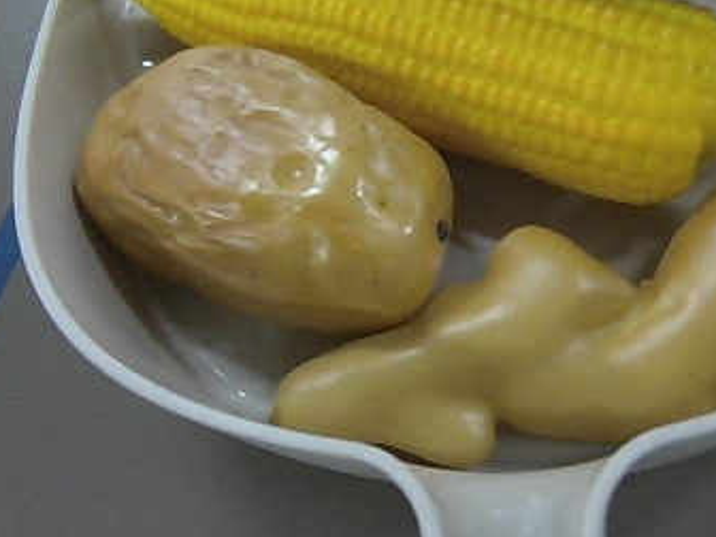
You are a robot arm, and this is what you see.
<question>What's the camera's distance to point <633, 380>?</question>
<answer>~0.208 meters</answer>
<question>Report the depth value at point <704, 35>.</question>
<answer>~0.216 meters</answer>
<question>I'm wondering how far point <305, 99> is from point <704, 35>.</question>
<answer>~0.090 meters</answer>
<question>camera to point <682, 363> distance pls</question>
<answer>~0.207 meters</answer>
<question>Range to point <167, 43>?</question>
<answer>~0.280 meters</answer>
